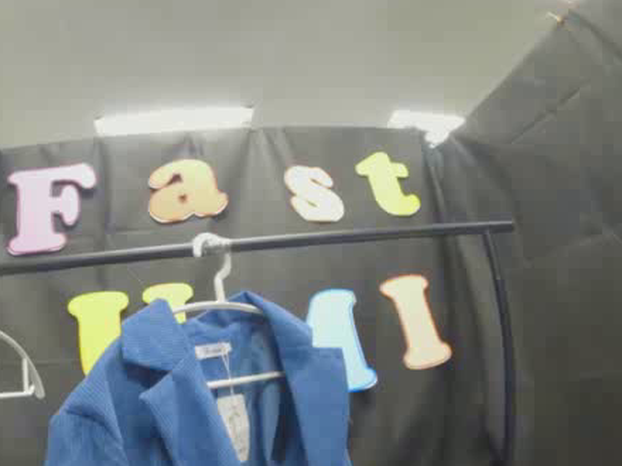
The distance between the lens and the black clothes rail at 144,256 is 0.54m.
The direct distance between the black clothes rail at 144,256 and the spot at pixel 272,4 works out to 2.40m.
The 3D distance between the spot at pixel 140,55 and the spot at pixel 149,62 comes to 0.09m.
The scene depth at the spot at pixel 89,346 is 1.02m.
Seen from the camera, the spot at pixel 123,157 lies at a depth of 1.39m.
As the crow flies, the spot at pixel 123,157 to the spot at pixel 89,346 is 0.73m.
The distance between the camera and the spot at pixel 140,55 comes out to 2.62m.
